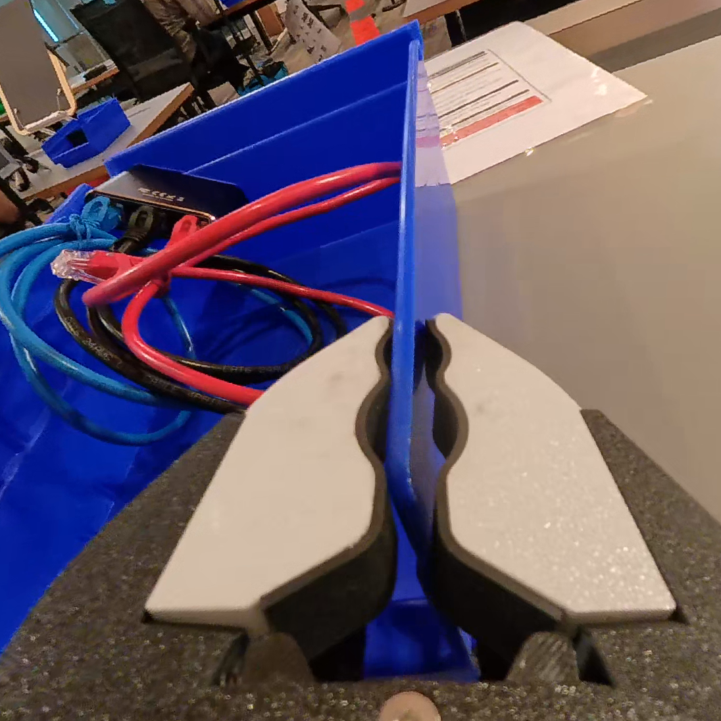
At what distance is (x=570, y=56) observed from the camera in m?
0.418

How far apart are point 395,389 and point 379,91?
0.790 feet

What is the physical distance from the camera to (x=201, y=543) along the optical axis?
7.4cm

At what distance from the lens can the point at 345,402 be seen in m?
0.098

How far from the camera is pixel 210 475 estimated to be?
0.084 m

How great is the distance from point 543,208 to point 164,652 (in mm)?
293

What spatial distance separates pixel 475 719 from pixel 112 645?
0.135ft

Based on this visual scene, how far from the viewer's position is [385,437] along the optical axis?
0.344 feet

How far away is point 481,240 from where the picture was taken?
30.0 cm

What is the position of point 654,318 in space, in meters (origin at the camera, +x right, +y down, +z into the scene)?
(0.123, -0.018, 0.210)

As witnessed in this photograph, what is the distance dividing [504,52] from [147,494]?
531mm

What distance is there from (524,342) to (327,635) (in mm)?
186

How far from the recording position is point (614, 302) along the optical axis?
226 millimetres

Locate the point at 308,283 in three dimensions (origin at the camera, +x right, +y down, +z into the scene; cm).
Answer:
(-3.1, -4.9, 33.9)

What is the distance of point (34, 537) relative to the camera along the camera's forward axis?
0.245 meters

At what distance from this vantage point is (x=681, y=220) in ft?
0.789

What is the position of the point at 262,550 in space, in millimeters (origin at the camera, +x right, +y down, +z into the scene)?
(-13, 25, 72)
